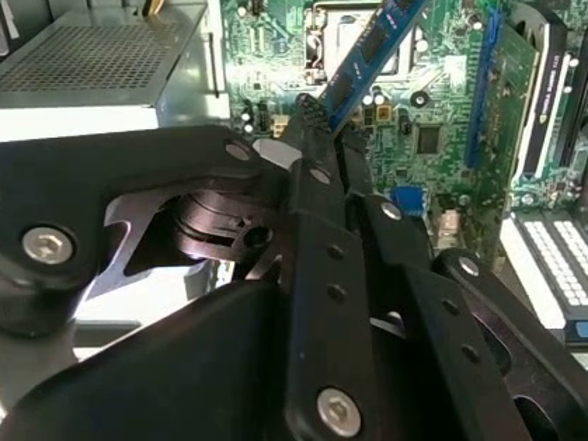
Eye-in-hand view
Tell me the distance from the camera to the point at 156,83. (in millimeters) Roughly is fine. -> ~227 mm
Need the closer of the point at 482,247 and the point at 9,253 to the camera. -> the point at 9,253
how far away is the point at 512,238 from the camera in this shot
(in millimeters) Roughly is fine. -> ~386 mm
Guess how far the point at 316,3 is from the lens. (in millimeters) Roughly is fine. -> ~318 mm
